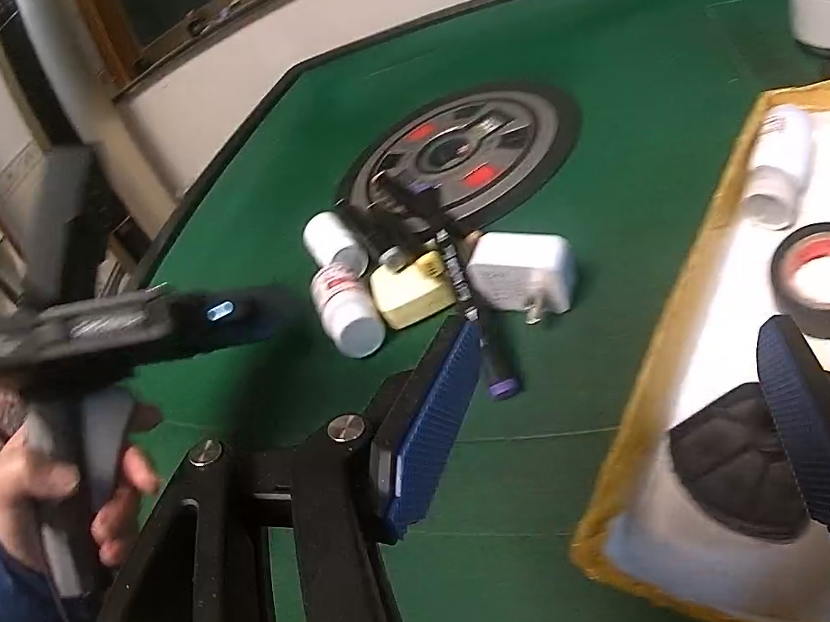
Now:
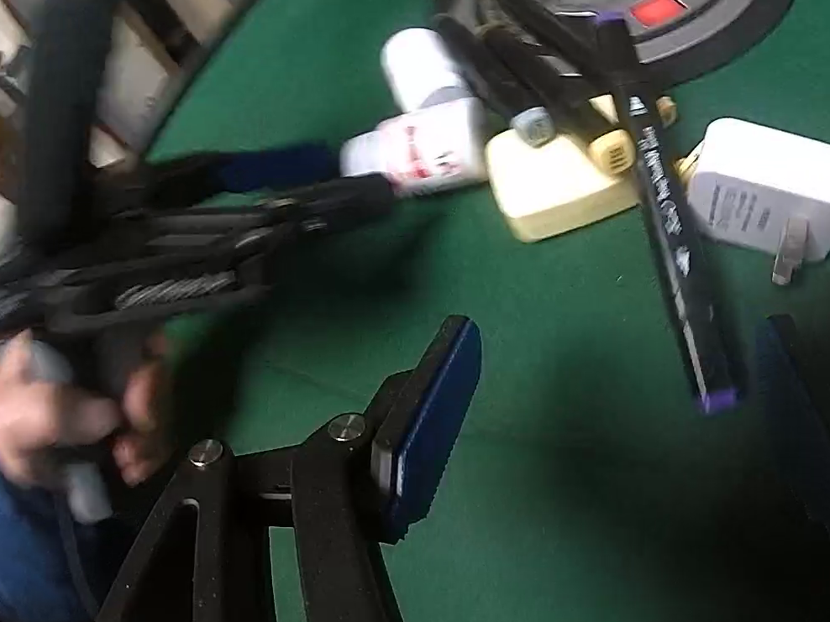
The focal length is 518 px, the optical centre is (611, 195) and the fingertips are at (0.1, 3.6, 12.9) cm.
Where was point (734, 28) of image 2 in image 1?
[530, 177]
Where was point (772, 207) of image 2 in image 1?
[519, 279]
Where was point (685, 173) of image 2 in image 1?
[471, 268]
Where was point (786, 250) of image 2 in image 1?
[531, 303]
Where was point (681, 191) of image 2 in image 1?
[471, 280]
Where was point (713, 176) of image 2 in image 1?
[481, 266]
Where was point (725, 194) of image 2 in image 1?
[492, 276]
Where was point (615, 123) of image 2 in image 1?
[431, 247]
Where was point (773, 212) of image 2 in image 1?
[521, 282]
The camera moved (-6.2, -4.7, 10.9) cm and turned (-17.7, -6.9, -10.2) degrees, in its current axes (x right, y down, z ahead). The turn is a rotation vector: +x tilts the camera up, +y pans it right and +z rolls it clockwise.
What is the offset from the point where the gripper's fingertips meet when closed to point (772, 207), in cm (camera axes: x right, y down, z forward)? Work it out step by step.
In image 1: (519, 279)
Lens distortion: small
Without the rotation = (519, 279) rotated by (17.7, 6.9, 10.2) degrees = (583, 106)
Parallax in x = 583 − 772 = -189 px
Pixels from centre = 583 − 611 = -28 px
Depth = (focal length × move right − pixels from centre × move ahead) ÷ parallax = (518 × (-6.2) − (-28) × 10.9) ÷ (-189) = (-3211.6 − (-305.2)) ÷ (-189) = -2906.4 ÷ (-189) = 15.4 cm
Right of the camera ≈ 4.9 cm
Down from the camera ≈ 0.4 cm
From the fingertips = (right, down, depth) − fingertips = (4.9, 0.4, 15.4) − (0.1, 3.6, 12.9) = (4.8, -3.2, 2.5) cm
Between the fingers? no
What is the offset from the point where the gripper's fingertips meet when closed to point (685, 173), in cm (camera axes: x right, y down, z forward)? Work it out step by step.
In image 1: (471, 268)
Lens distortion: small
Without the rotation = (471, 268) rotated by (17.7, 6.9, 10.2) degrees = (539, 87)
Parallax in x = 539 − 685 = -146 px
Pixels from centre = 539 − 611 = -72 px
Depth = (focal length × move right − pixels from centre × move ahead) ÷ parallax = (518 × (-6.2) − (-72) × 10.9) ÷ (-146) = (-3211.6 − (-784.8)) ÷ (-146) = -2426.8 ÷ (-146) = 16.6 cm
Right of the camera = (x − centre x) × depth ÷ focal length = (685 − 611) × 16.6 ÷ 518 = 2.4 cm
Down from the camera = (y − centre y) × depth ÷ focal length = (173 − 195) × 16.6 ÷ 518 = -0.7 cm
From the fingertips = (right, down, depth) − fingertips = (2.4, -0.7, 16.6) − (0.1, 3.6, 12.9) = (2.3, -4.3, 3.7) cm
Between the fingers? no
